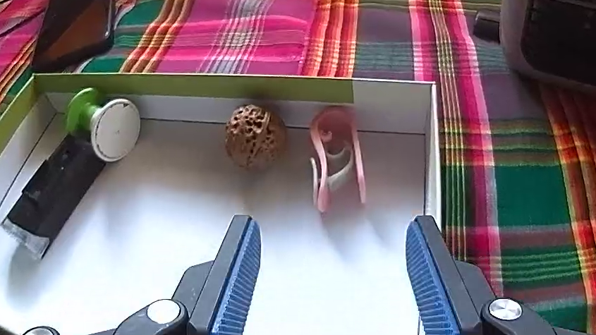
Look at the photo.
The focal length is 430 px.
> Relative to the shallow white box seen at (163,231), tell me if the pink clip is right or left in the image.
Right.
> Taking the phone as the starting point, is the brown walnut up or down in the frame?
Down.
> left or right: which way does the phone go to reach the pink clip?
Right.
